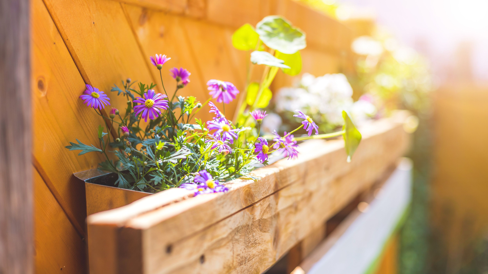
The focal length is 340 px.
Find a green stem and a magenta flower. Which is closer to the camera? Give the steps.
Green stem: at (320, 136), depth: about 43.8 cm
Magenta flower: at (204, 184), depth: about 31.9 cm
Compare the depths: 31.9 < 43.8
Closer: magenta flower
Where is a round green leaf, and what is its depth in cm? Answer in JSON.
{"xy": [350, 136], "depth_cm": 43.3}
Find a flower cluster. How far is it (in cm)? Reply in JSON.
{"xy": [181, 138], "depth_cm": 35.1}
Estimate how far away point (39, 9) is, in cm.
33.7
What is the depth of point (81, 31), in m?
0.38
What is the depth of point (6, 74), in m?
0.20
